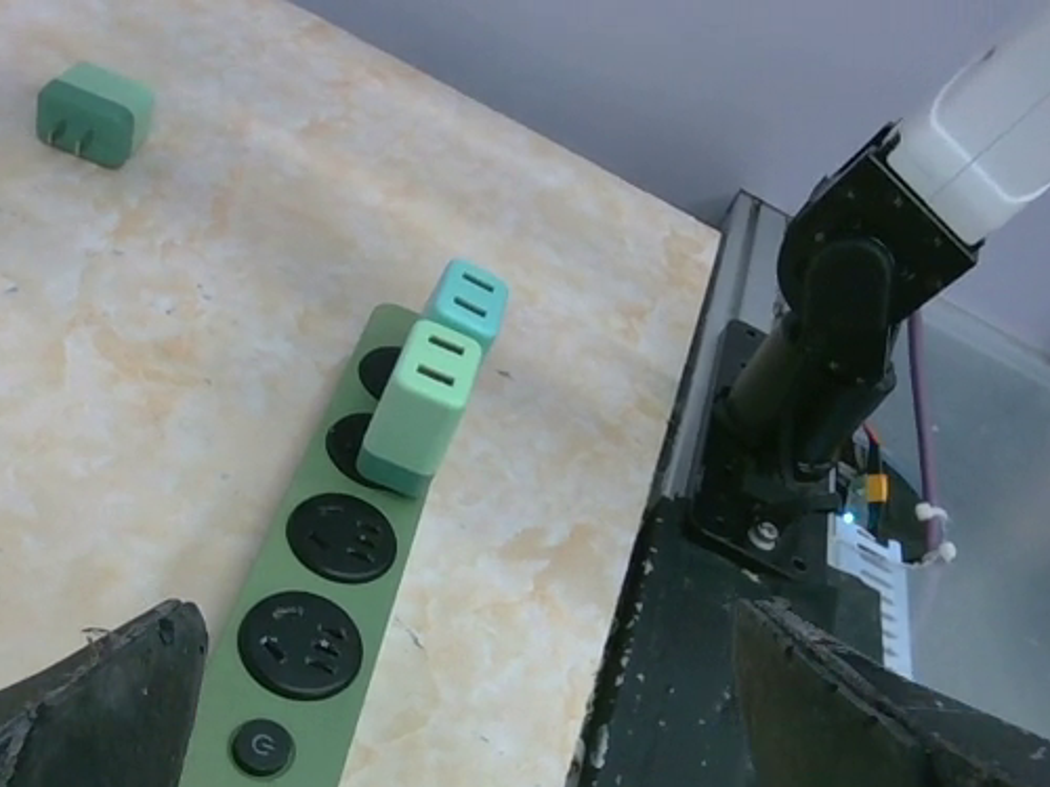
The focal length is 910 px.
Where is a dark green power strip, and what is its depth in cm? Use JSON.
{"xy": [297, 649], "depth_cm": 26.2}
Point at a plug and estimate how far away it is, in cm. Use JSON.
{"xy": [93, 105], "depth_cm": 41.8}
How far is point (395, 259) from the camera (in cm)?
47.3
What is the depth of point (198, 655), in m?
0.15
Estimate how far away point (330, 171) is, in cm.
50.8
